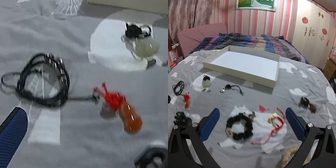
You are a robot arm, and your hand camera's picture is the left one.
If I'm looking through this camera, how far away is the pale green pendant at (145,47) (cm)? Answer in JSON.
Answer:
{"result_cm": 24.6}
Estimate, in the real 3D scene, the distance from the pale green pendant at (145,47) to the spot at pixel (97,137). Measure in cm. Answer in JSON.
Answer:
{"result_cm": 13.2}
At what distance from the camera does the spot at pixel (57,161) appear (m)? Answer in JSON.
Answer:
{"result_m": 0.186}
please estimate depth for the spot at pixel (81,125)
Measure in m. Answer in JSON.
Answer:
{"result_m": 0.205}
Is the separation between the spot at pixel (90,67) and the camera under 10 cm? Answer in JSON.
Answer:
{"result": false}
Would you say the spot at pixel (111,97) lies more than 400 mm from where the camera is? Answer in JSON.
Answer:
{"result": false}
